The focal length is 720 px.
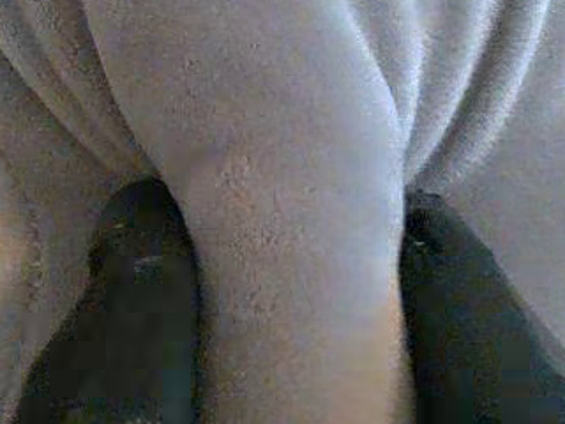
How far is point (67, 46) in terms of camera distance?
0.087 meters

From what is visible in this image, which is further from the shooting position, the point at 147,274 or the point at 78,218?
the point at 78,218

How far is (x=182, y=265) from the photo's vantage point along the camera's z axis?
0.252 feet

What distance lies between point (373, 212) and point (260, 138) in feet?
0.047

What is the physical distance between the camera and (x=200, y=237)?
0.079 meters

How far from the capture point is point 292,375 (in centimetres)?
6.8

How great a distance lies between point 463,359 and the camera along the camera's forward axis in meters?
0.068

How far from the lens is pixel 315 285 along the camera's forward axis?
71mm

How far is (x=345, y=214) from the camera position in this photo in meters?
0.074

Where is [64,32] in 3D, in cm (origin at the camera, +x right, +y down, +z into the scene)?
(-2.7, -2.2, 8.7)

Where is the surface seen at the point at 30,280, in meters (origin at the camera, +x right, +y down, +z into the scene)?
(-0.034, 0.009, 0.096)

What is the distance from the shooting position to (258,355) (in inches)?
2.75

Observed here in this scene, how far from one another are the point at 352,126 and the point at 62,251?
43 mm

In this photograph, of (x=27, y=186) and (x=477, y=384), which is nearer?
(x=477, y=384)

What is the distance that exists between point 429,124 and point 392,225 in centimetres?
2.2

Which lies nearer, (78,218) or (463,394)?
(463,394)

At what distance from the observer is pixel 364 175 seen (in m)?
0.076

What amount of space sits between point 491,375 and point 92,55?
2.26 inches

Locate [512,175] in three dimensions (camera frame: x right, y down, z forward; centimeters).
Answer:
(3.3, -0.5, 10.5)

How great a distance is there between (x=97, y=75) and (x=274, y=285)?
36mm
